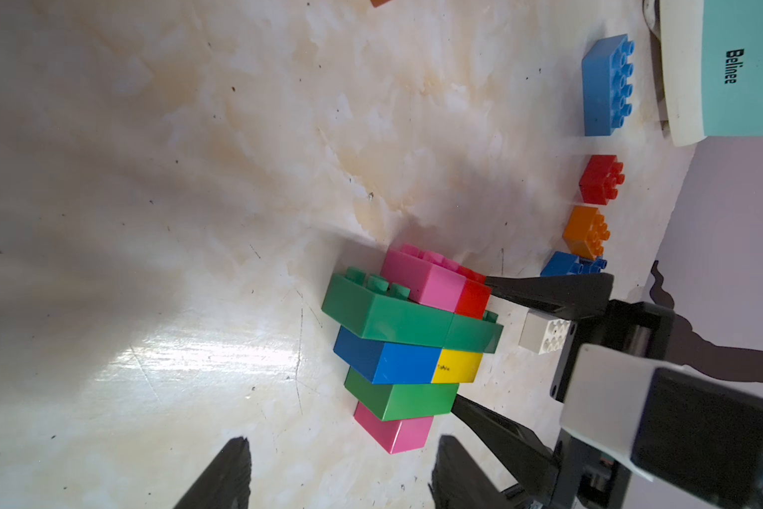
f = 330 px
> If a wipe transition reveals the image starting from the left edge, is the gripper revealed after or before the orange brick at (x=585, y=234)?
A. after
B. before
B
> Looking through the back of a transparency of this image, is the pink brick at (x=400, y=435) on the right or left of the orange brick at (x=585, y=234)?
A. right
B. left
A
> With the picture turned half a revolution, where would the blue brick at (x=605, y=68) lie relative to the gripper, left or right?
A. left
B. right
A
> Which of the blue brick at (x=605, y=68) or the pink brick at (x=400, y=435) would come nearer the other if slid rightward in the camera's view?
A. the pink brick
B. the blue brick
A
